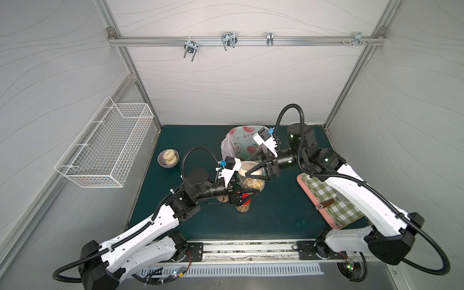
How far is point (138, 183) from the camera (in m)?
1.006
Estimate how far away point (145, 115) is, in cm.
75.0
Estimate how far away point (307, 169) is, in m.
0.491
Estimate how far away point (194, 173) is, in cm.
51.3
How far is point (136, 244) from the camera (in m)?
0.432
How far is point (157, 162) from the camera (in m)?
0.971
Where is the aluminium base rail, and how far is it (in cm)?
(228, 251), 76.4 cm
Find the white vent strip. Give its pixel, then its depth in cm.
(277, 269), 71.4 cm
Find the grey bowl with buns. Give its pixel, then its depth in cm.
(167, 158), 98.3 cm
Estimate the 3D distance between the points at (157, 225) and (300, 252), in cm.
60.8
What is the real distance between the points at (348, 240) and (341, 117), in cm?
81.3
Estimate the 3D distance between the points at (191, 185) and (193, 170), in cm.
4.8
